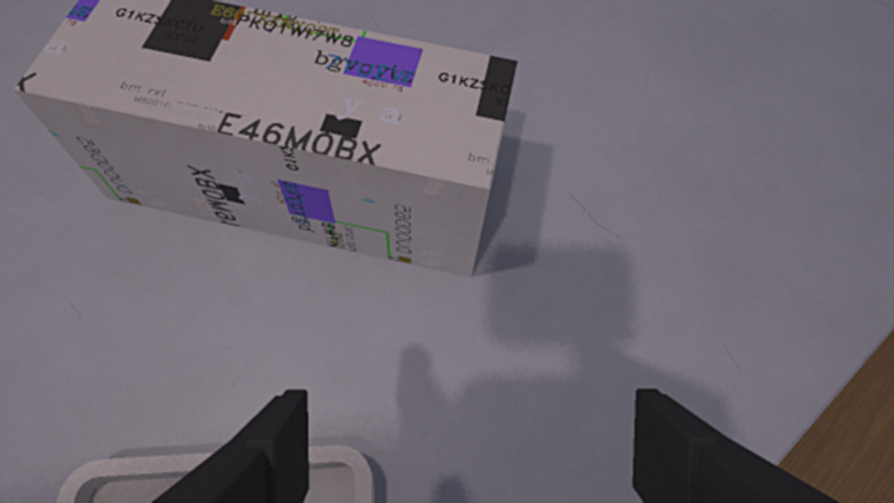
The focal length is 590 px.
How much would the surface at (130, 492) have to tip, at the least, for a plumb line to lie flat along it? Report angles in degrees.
90 degrees
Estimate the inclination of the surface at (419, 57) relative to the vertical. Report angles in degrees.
90 degrees
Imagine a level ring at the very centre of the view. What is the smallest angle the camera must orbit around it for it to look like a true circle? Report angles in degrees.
27 degrees
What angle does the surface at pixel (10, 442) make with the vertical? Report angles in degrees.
90 degrees
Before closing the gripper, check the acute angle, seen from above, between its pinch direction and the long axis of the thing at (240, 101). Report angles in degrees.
13 degrees
